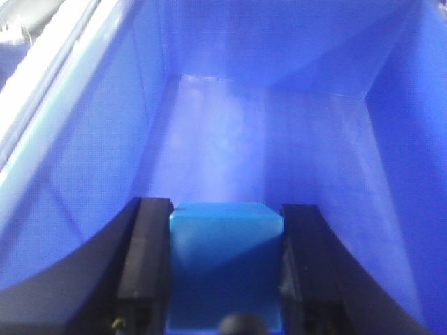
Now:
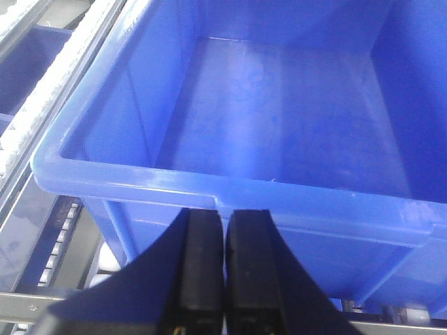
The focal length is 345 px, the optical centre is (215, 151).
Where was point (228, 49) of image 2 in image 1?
[203, 90]
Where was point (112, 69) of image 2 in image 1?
[17, 199]
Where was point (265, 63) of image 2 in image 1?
[247, 111]
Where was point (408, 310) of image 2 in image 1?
out of view
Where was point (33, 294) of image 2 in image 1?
out of view
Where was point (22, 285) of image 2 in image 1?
out of view
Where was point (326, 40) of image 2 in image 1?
[316, 84]
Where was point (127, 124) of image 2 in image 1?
[51, 253]
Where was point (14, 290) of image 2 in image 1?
out of view
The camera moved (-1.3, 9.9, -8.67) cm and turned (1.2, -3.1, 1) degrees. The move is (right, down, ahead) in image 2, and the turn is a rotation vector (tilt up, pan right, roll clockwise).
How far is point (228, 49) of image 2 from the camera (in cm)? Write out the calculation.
In image 1: (203, 90)
Lens distortion: small
With the camera's turn undone = (203, 90) rotated by (-1.2, 3.1, -1) degrees = (221, 98)
Shift in y = 98 - 49 = 49 px
Pixels from centre = 98 - 151 = -53 px
Depth = (focal length * move down - pixels from centre * move ahead) / shift = (345 * 9.9 - (-53) * (-8.67)) / 49 = (3415.5 - 459.51) / 49 = 2955.99 / 49 = 60.3 cm
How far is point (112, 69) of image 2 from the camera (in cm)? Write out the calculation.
In image 1: (17, 199)
Lens distortion: small
With the camera's turn undone = (17, 199) rotated by (-1.2, 3.1, -1) degrees = (41, 208)
Shift in y = 208 - 69 = 139 px
Pixels from centre = 208 - 151 = 57 px
Depth = (focal length * move down - pixels from centre * move ahead) / shift = (345 * 9.9 - 57 * (-8.67)) / 139 = (3415.5 - (-494.19)) / 139 = 3909.69 / 139 = 28.1 cm
